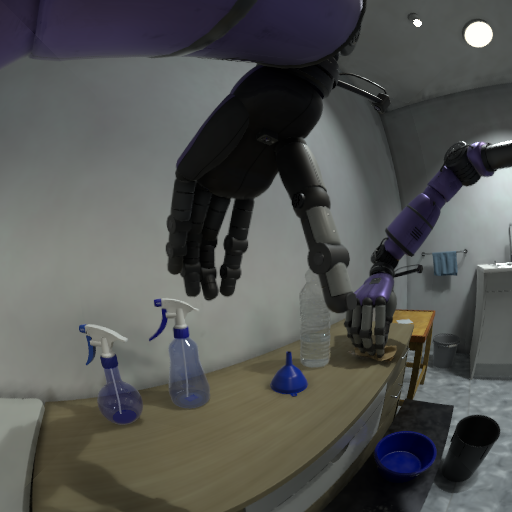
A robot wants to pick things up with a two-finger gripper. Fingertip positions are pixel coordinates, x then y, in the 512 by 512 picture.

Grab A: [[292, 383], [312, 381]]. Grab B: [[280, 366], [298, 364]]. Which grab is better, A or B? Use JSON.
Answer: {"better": "B", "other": "finger_hits_object"}

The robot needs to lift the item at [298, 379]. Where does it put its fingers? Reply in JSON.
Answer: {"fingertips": [[278, 367], [299, 365]]}

